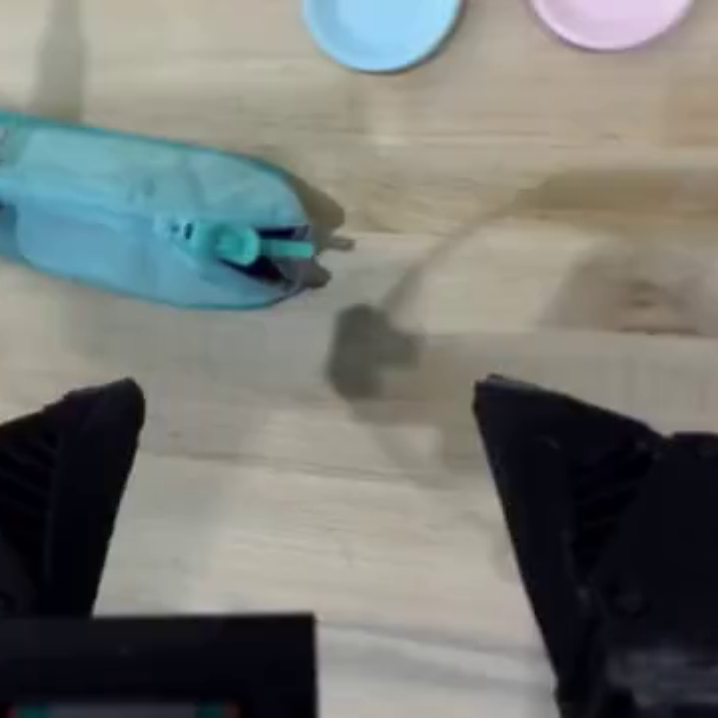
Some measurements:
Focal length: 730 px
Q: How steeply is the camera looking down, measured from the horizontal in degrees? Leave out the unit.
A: 80
